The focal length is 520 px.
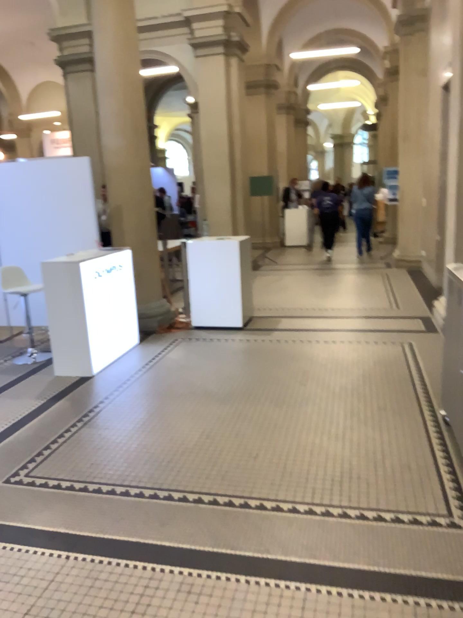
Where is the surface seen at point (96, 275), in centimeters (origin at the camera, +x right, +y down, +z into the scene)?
(-121, -28, 462)

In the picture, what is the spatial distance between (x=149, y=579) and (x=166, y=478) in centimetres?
75

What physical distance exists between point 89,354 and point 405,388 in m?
2.61

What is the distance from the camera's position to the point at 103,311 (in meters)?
4.75

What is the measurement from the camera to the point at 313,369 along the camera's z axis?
14.5 ft

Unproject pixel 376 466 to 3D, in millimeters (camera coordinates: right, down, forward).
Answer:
(787, 868, 2848)

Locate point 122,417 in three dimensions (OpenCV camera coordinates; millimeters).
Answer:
(-769, 775, 3654)

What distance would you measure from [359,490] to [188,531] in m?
0.89

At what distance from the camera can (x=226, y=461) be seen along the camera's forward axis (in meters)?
2.98

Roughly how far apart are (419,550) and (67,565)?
149 centimetres

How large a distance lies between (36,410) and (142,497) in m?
1.57

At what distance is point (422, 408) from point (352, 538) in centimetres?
152

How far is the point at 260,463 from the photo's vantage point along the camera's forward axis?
9.64 feet

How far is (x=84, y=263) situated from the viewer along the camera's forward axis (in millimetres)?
4434

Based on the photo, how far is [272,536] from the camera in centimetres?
231

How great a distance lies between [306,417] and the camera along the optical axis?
3508 mm

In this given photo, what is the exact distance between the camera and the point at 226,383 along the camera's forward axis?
421cm

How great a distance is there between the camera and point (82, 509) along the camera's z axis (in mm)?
2582

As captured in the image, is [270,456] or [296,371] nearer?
[270,456]
